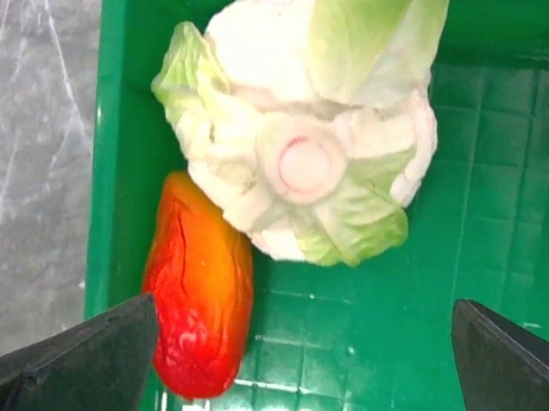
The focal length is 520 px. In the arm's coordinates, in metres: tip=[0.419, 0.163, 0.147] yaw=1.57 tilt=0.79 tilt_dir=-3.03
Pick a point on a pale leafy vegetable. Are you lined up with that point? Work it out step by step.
Pale leafy vegetable: at (309, 164)
Spot straight below the gripper: (336, 269)
Error right in the picture ≈ -0.005 m
Error up in the picture ≈ 0.044 m
Picture right, in the arm's axes = (cos(yaw), sin(yaw)) = (cos(1.57), sin(1.57)) = (0.001, 1.000)
Picture up, in the arm's axes = (-sin(yaw), cos(yaw)) = (-1.000, 0.001)
Move = error right × picture right + error up × picture up = -0.005 × (0.001, 1.000) + 0.044 × (-1.000, 0.001) = (-0.044, -0.005) m
Goal = tip + move = (0.419, 0.163) + (-0.044, -0.005) = (0.375, 0.158) m
Length of the move = √((-0.044)² + (-0.005)²) = 0.044 m
Lined up (within 0.02 m)? 0.044 ≥ 0.02, so no
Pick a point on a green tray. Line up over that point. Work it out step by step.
Green tray: at (536, 200)
Spot straight below the gripper: (336, 269)
Error right in the picture ≈ 0.101 m
Error up in the picture ≈ 0.031 m
Picture right, in the arm's axes = (cos(yaw), sin(yaw)) = (cos(1.57), sin(1.57)) = (0.001, 1.000)
Picture up, in the arm's axes = (-sin(yaw), cos(yaw)) = (-1.000, 0.001)
Move = error right × picture right + error up × picture up = 0.101 × (0.001, 1.000) + 0.031 × (-1.000, 0.001) = (-0.031, 0.101) m
Goal = tip + move = (0.419, 0.163) + (-0.031, 0.101) = (0.388, 0.264) m
Length of the move = √((-0.031)² + 0.101²) = 0.106 m
Already lined up (within 0.02 m)? 0.106 ≥ 0.02, so no
